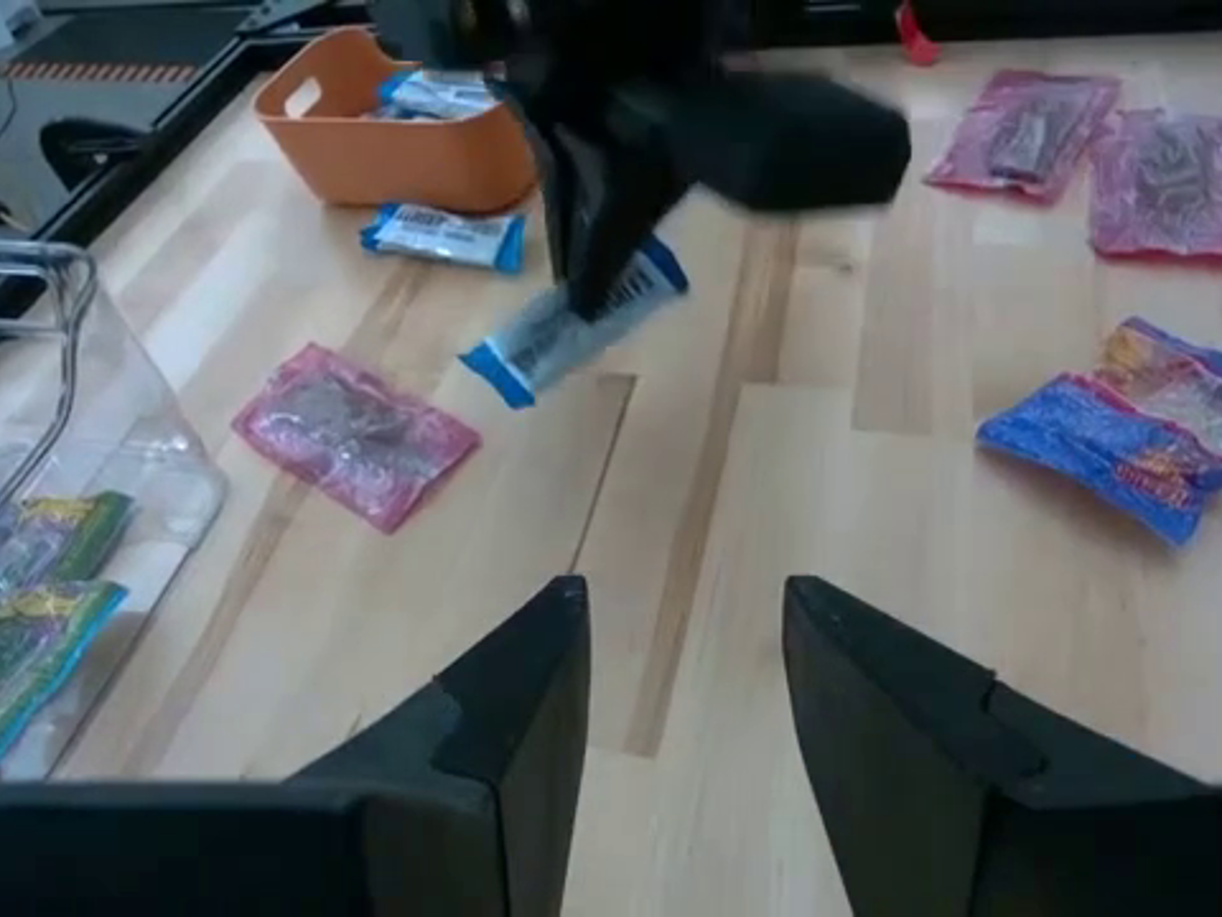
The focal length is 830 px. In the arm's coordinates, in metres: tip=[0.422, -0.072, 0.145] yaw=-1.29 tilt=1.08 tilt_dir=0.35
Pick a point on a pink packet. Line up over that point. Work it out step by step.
Pink packet: pixel (355, 434)
Where the gripper would land: (722, 902)
Gap right in the image: about -0.140 m
Gap up in the image: about 0.184 m
Image right, in the arm's axes = (cos(yaw), sin(yaw)) = (cos(-1.29), sin(-1.29)) = (0.277, -0.961)
Image up, in the arm's axes = (-sin(yaw), cos(yaw)) = (0.961, 0.277)
Move = gap right * image right + gap up * image up = -0.140 * (0.277, -0.961) + 0.184 * (0.961, 0.277) = (0.138, 0.186) m
Target = tip + move = (0.422, -0.072) + (0.138, 0.186) = (0.560, 0.114) m
Length of the move = sqrt(0.138^2 + 0.186^2) = 0.232 m
Lined up already (within 0.02 m)? 0.232 >= 0.02, so no
